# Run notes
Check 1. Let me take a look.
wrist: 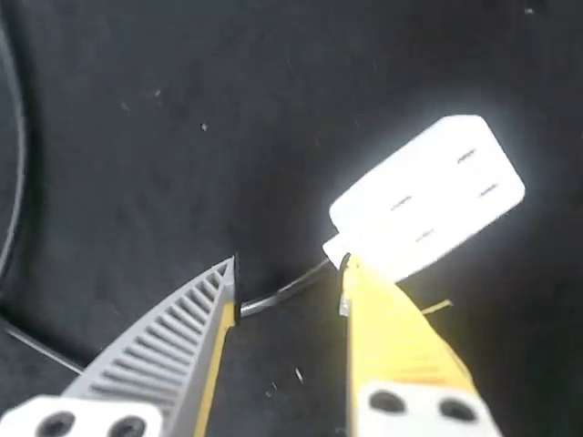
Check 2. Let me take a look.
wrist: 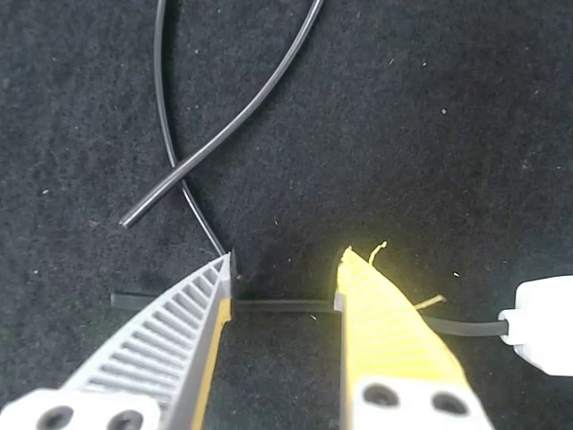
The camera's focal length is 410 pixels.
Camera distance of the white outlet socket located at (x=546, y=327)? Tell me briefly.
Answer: I'd estimate 14 cm.
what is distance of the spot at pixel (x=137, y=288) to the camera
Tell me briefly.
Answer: Estimated at 14 cm.
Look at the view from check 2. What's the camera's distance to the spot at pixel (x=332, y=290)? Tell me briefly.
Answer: Looks like 14 cm.
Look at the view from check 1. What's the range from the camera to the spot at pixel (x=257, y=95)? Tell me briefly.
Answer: Estimated at 14 cm.
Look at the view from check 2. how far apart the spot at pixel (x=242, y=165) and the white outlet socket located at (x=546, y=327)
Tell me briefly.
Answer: The distance is about 12 cm.
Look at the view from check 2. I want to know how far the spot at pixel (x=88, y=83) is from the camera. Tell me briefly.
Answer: It's about 14 cm away.
